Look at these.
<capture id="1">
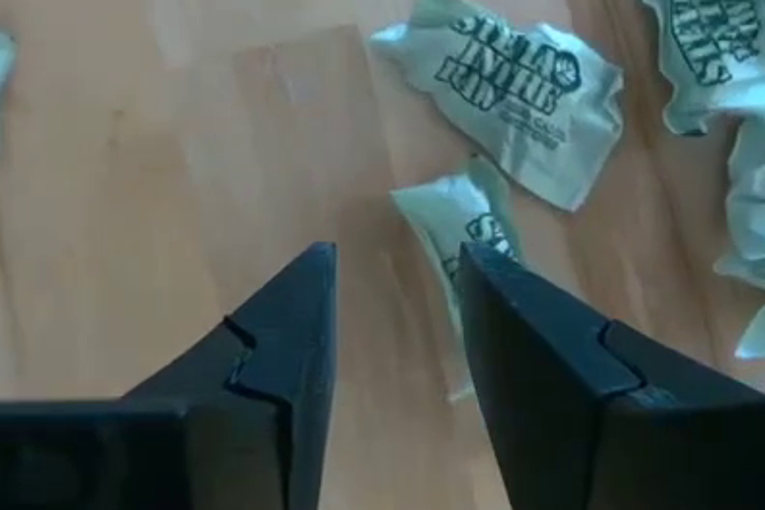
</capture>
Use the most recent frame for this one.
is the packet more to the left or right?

Right.

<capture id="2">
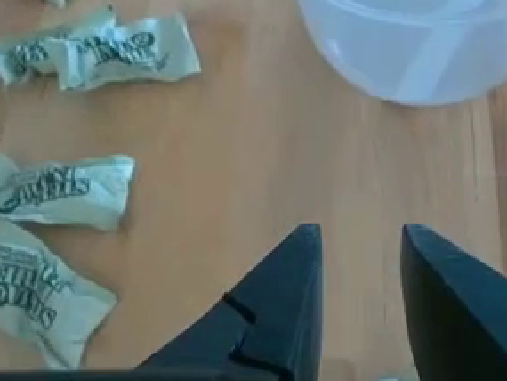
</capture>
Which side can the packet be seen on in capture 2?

Left.

